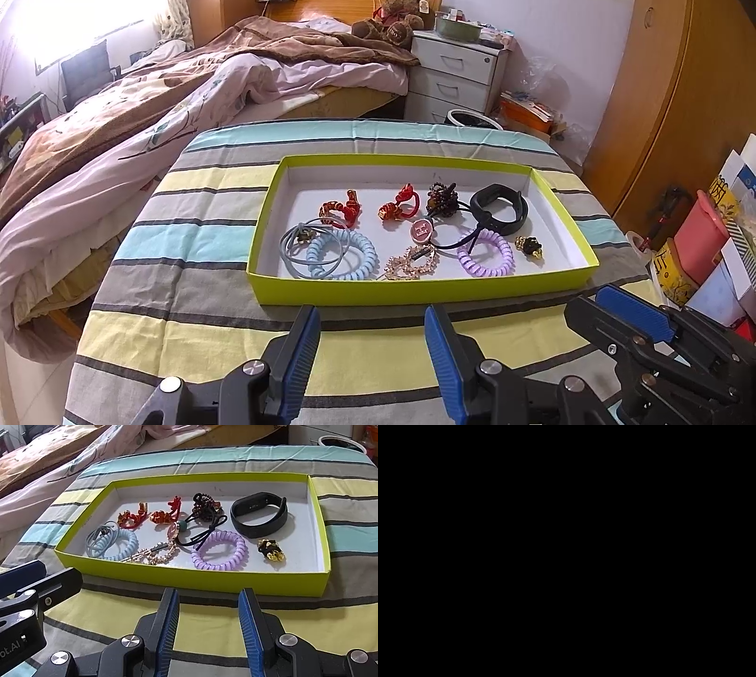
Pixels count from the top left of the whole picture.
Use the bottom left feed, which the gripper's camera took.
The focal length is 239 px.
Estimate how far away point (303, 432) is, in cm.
116.8
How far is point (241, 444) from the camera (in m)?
1.098
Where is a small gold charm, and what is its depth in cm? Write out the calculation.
Position in the image: (271, 552)
Opposite edges: (257, 549), (282, 551)
Size in pixels = √((282 - 257)² + (551 - 549)²) = 25 px
Actual size ≈ 2.4 cm
Distance = focal length × actual size / size in pixels = 239 × 2.4 / 25 = 22.9 cm
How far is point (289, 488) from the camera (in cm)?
27.7
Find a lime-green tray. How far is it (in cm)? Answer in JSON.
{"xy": [193, 580], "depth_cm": 19.7}
